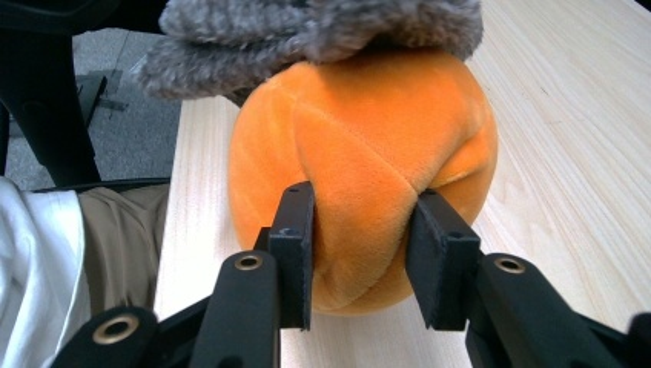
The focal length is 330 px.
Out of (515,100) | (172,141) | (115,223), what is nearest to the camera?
(115,223)

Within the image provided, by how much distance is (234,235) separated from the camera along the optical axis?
213 millimetres

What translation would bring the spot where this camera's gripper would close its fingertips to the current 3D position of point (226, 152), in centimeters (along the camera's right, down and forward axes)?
(-8.3, -3.0, 13.9)

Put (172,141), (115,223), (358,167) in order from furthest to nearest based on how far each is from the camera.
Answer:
(172,141) → (115,223) → (358,167)

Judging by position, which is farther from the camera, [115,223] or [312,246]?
[115,223]

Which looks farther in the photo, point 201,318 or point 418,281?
point 418,281

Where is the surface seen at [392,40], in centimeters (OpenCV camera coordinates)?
(1.8, -3.9, 9.1)

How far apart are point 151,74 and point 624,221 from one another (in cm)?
31.9

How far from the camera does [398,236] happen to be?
90 mm

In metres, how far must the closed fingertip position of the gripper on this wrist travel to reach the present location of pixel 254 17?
0.076

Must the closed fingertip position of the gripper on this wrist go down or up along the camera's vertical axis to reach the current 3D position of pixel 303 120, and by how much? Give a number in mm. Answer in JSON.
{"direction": "up", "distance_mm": 24}

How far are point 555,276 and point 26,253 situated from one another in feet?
1.200

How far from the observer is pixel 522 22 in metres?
0.412

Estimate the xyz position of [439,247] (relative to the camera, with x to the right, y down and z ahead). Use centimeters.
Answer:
(2.5, 1.4, 7.3)

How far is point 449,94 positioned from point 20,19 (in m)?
0.335

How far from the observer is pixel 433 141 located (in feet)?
0.286

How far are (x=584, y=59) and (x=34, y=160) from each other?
4.396 feet

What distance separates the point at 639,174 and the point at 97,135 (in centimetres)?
133.3

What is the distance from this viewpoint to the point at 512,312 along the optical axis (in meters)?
0.056

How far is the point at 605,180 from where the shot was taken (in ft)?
0.876

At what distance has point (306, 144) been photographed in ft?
0.301

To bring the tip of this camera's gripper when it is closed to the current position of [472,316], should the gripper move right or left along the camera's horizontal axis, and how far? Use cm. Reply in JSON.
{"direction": "right", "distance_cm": 2.3}

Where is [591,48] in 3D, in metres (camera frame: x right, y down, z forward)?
(0.313, -0.160, 0.389)

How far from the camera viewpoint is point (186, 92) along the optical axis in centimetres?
14.0

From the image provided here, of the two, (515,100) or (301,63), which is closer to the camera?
(301,63)

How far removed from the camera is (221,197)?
22.8cm

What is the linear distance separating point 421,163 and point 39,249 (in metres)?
0.293
